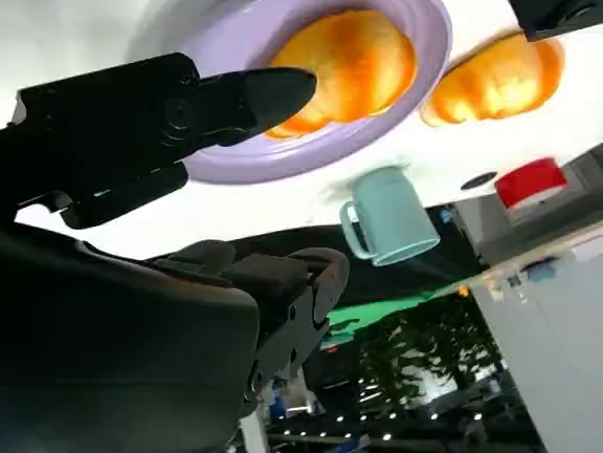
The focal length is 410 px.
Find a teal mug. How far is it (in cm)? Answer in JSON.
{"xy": [384, 212], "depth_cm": 44.7}
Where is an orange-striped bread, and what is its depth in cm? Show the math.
Position in the image: (347, 60)
Edge pixels: (319, 20), (348, 123)
Apparent size = sqrt((348 - 319)^2 + (123 - 20)^2) = 107 px
Actual size ≈ 5.8 cm
Distance from the camera = focal length * actual size / apparent size = 410 * 5.8 / 107 = 22.2 cm
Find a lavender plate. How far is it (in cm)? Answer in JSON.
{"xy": [426, 24], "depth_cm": 23.3}
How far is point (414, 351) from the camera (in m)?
3.901
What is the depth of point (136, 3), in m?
0.186
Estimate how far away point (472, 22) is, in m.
0.272
